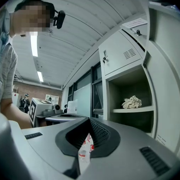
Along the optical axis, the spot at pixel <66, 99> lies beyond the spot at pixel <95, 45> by 2.0m.
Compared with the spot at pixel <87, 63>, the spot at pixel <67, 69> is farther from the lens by 0.5m.
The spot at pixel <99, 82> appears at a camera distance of 1.5m.
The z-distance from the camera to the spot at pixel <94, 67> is 1.9m.
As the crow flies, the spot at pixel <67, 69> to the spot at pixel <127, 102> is 2.6m.
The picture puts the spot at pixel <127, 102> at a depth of 0.3m.
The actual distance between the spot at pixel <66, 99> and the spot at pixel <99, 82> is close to 2.7m.
